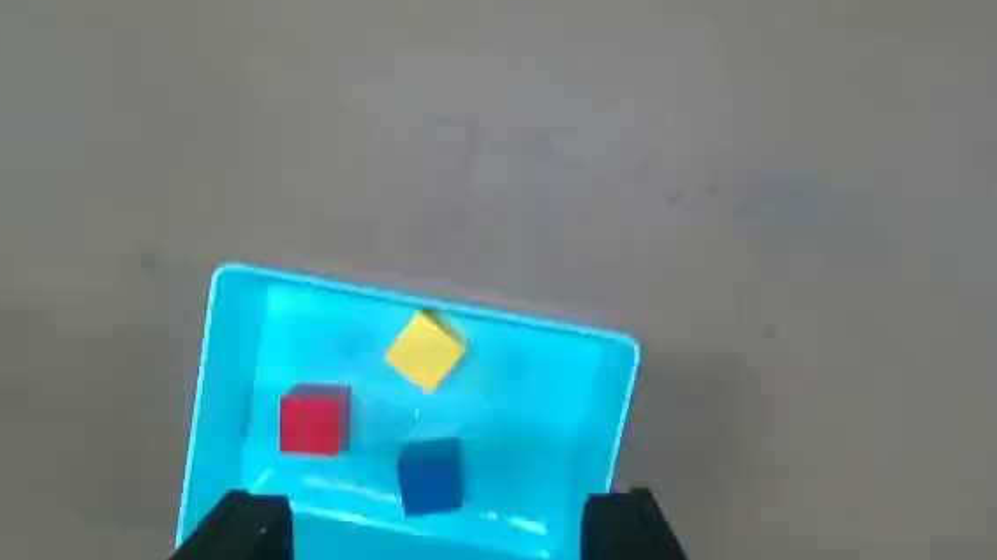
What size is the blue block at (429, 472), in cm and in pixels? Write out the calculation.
True size: about 6.0 cm
Edge pixels: (428, 441), (432, 513)
Apparent size = sqrt((432 - 428)^2 + (513 - 441)^2) = 72 px
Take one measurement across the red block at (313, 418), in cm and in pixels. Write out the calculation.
True size: about 5.4 cm
Edge pixels: (281, 417), (348, 421)
Apparent size = sqrt((348 - 281)^2 + (421 - 417)^2) = 67 px
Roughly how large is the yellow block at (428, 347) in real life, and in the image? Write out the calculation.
True size: about 5.4 cm
Edge pixels: (405, 377), (445, 326)
Apparent size = sqrt((445 - 405)^2 + (377 - 326)^2) = 65 px
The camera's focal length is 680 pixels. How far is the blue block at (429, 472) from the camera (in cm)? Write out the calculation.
Depth = focal length * true size / apparent size = 680 * 6.0 / 72 = 56.7 cm
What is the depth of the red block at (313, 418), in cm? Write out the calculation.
Depth = focal length * true size / apparent size = 680 * 5.4 / 67 = 54.8 cm
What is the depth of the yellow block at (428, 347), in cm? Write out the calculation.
Depth = focal length * true size / apparent size = 680 * 5.4 / 65 = 56.5 cm
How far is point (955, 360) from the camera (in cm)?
59.4
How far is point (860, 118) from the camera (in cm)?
57.2
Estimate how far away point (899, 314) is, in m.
0.590
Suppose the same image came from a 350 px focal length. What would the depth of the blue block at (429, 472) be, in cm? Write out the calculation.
Depth = focal length * true size / apparent size = 350 * 6.0 / 72 = 29.2 cm
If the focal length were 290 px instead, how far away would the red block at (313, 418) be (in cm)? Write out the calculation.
Depth = focal length * true size / apparent size = 290 * 5.4 / 67 = 23.4 cm
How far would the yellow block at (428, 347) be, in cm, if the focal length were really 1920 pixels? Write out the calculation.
Depth = focal length * true size / apparent size = 1920 * 5.4 / 65 = 159.5 cm
